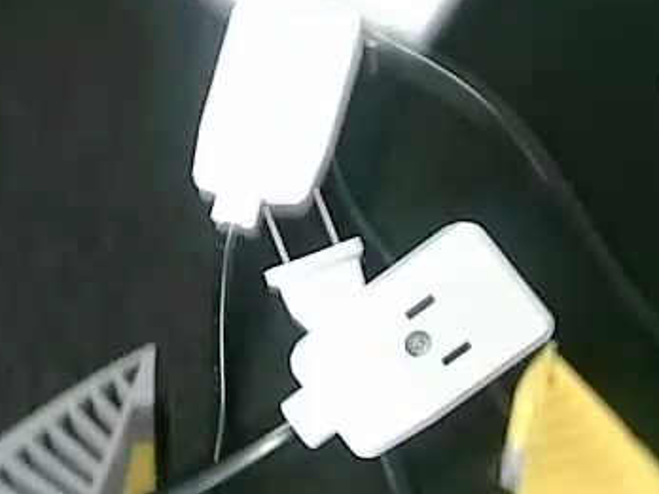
* **farthest of the spot at x=315, y=375 and the spot at x=529, y=48:** The spot at x=529, y=48.
* **real distance the spot at x=466, y=326 to the outlet blocks at x=277, y=99:** 2.6 inches.
* **sensor-to-spot at x=466, y=326 distance:** 7.6 inches.
